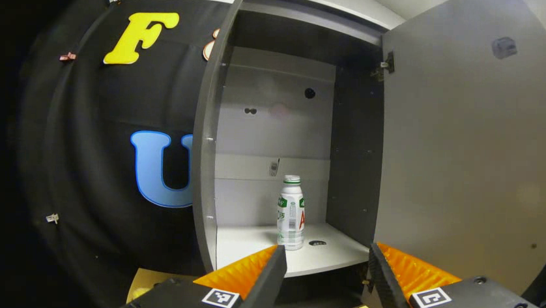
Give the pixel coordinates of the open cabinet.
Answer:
(208,125)

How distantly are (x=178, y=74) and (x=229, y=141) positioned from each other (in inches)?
15.81

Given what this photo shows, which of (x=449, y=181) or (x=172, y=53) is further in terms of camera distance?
(x=172, y=53)

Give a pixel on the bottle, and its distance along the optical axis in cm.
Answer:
[291, 222], 44.6 cm

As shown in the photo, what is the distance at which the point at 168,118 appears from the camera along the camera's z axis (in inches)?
26.84

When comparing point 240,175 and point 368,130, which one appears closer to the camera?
point 368,130

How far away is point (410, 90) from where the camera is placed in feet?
0.998

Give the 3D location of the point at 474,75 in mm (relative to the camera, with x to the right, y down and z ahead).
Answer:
(276, -131, 171)

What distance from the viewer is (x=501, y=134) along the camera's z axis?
0.460 ft

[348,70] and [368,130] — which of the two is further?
[348,70]

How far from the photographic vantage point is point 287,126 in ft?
2.017

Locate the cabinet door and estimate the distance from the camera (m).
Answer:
(472, 138), 0.187 m

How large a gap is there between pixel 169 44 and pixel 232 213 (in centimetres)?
75.9

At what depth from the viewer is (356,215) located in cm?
47.4

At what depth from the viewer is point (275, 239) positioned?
0.510 metres

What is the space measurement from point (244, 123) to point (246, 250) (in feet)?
1.262

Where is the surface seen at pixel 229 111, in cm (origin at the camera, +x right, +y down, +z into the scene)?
(-12.9, -13.4, 58.5)

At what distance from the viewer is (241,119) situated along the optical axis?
1.939ft

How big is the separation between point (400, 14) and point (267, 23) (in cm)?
161.1

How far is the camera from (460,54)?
0.608ft
